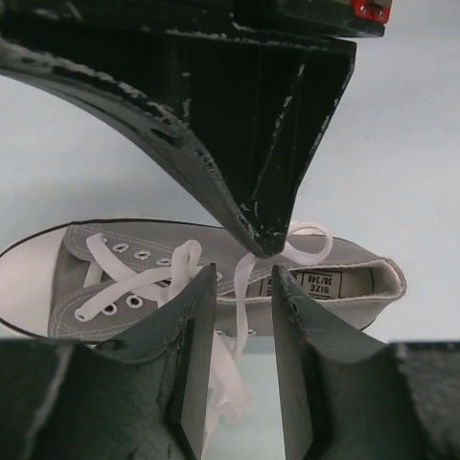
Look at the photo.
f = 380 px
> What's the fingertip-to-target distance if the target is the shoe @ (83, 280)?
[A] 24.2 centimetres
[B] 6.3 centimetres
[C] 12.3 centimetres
C
